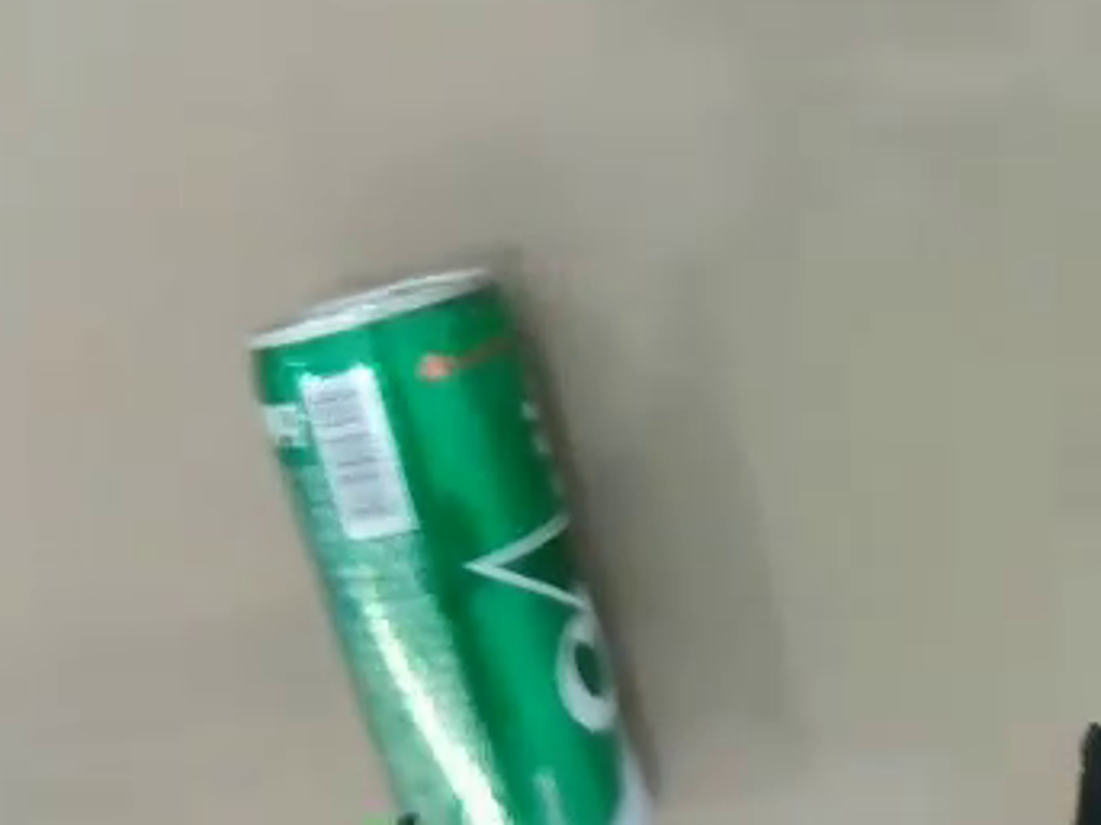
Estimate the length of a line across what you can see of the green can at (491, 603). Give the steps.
Real size ≈ 4.7 cm
Endpoints: (341, 647), (578, 579)
Apparent size = √((578 − 341)² + (647 − 579)²) = 247 px
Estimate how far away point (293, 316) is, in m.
0.252
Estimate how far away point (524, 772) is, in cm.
21.6
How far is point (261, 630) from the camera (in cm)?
27.4
